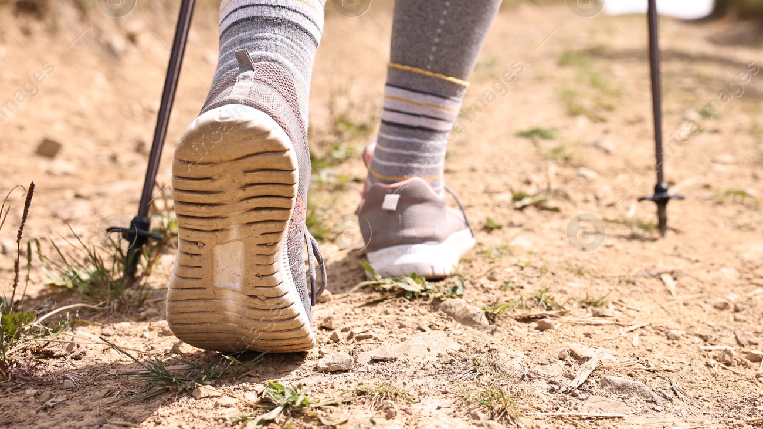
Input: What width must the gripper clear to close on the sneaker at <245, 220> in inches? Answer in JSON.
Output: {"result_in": 3.8}
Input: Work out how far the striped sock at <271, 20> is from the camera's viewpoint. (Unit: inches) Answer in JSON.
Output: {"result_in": 27.7}
